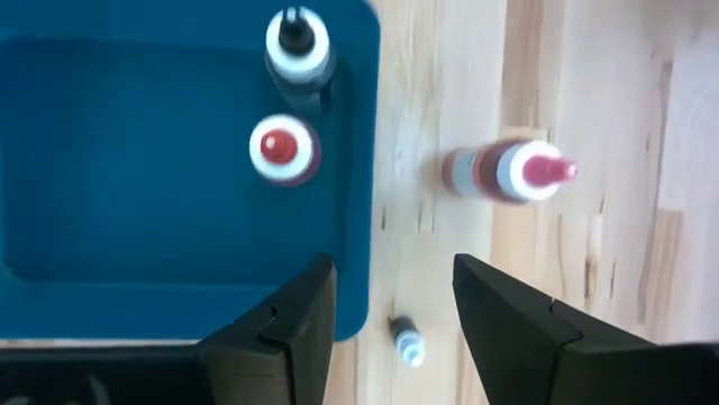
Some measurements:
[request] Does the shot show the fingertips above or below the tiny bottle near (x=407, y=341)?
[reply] above
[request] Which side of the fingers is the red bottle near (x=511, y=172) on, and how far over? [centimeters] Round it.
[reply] right: 6
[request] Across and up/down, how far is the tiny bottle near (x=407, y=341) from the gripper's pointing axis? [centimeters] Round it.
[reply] right: 2, then down: 11
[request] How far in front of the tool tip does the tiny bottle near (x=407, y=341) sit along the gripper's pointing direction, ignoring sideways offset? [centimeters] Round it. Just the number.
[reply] 10
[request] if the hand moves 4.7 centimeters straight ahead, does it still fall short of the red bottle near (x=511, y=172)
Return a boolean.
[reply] true
